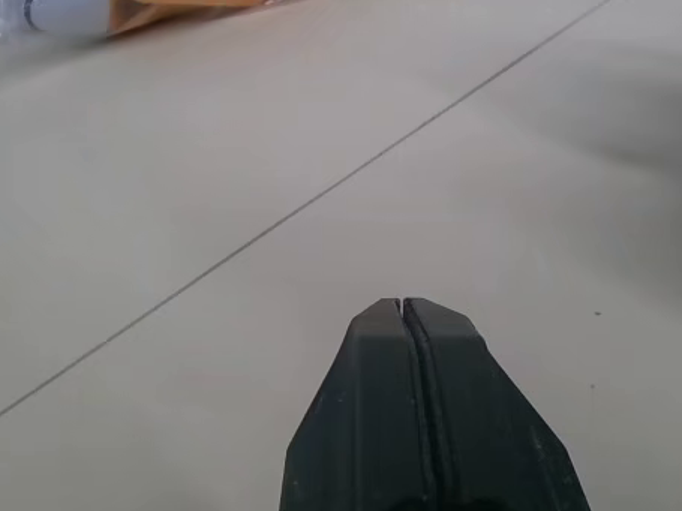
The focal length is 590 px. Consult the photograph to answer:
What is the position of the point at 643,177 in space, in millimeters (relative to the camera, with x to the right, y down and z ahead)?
(122, -32, 239)

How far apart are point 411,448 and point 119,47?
438mm

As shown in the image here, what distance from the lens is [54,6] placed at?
370mm

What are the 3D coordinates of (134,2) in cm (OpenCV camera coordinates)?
(-13.4, -16.4, 38.7)

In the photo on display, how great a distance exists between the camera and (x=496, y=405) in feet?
0.220

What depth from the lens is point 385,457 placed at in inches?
2.35

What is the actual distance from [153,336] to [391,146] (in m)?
0.145

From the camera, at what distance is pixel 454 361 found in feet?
0.237

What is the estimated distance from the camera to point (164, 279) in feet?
0.766

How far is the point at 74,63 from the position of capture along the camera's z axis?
41.8cm

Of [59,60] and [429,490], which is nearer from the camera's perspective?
[429,490]

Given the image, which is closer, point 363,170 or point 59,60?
point 363,170

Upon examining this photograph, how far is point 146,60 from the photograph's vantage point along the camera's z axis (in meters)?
0.406

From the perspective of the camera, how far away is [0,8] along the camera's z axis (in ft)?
1.270

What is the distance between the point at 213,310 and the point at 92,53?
298 mm

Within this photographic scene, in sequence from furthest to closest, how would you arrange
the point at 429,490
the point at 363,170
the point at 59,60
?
the point at 59,60, the point at 363,170, the point at 429,490

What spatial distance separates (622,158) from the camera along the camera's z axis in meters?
0.252

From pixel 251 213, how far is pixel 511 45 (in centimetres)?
20.3

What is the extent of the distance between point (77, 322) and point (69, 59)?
0.280 m

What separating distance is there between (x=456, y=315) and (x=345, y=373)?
0.022m

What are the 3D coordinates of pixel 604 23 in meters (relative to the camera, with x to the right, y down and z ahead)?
(0.164, -0.145, 0.370)

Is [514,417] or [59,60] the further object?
[59,60]

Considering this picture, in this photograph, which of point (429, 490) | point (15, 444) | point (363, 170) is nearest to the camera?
point (429, 490)
